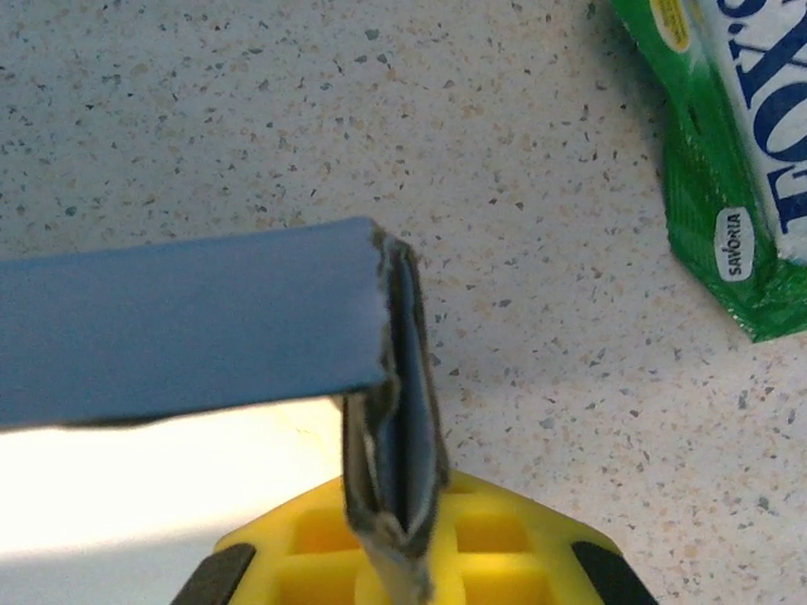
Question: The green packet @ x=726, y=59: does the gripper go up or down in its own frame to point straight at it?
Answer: up

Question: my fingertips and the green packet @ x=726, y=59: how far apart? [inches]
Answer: approximately 5.9 inches

